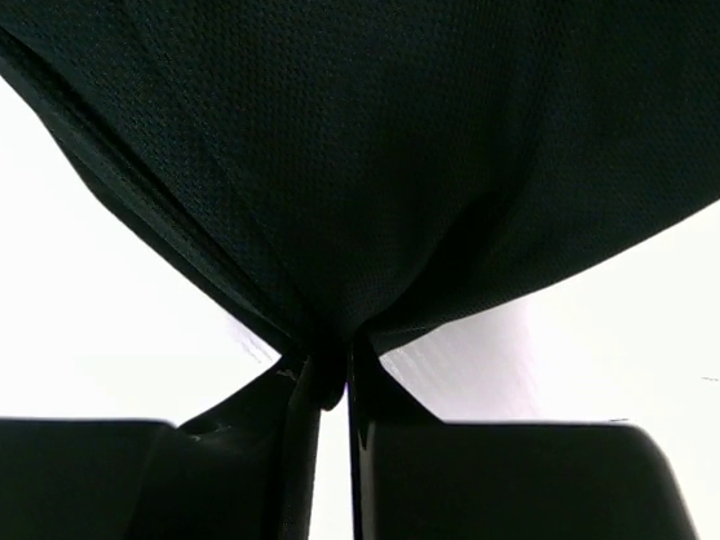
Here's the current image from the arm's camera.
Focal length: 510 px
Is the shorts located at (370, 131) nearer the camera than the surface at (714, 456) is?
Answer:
Yes.
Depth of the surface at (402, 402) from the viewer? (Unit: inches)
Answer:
Roughly 3 inches.
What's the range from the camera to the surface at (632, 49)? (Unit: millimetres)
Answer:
Roughly 118 millimetres.
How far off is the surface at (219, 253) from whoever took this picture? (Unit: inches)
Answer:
Roughly 5 inches.
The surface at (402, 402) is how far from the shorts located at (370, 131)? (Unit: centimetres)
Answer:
Roughly 6 centimetres.
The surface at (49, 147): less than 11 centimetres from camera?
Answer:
No.
